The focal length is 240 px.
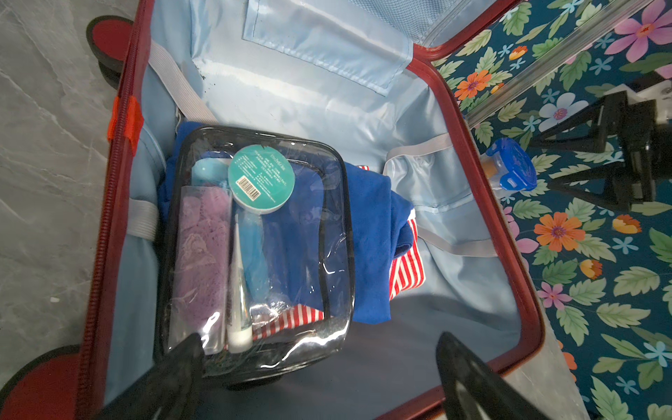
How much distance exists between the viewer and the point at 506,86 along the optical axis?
2.113 feet

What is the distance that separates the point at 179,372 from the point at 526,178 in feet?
1.546

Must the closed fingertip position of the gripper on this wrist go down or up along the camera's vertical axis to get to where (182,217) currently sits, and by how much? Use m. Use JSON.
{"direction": "up", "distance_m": 0.048}

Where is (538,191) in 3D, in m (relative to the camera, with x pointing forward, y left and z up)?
(0.599, -0.552, 0.050)

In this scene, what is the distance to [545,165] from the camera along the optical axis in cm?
59.1

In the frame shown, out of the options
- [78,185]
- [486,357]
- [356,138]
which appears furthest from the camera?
[356,138]

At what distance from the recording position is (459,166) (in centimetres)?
36.7

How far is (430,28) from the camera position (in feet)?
1.209

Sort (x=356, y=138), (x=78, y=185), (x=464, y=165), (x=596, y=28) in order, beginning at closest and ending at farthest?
(x=78, y=185), (x=464, y=165), (x=356, y=138), (x=596, y=28)

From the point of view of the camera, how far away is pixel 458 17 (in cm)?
35.0

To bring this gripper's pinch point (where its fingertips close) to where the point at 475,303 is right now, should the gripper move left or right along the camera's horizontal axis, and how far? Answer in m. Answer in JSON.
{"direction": "right", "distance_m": 0.215}

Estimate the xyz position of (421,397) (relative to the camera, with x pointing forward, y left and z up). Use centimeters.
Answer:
(18.6, -7.8, -13.8)

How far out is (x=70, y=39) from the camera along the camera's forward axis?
10.43 inches

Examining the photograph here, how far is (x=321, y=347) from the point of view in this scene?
0.186 metres

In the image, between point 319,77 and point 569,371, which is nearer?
point 319,77

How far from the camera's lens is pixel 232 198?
0.205 metres

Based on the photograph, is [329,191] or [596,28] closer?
[329,191]

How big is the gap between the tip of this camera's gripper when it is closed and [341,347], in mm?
109

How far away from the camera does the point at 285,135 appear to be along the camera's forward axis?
22.0 cm

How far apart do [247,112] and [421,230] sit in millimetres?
308

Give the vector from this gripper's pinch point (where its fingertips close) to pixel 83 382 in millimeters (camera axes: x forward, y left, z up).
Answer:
(9, 105, -19)

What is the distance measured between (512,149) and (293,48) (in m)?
0.371

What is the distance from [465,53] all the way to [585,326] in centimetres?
63.3

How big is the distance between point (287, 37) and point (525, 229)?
2.319 feet

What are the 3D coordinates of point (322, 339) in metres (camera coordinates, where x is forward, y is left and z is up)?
(0.188, 0.001, -0.095)

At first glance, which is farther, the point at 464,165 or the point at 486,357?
the point at 464,165

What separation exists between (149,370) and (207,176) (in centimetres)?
15.5
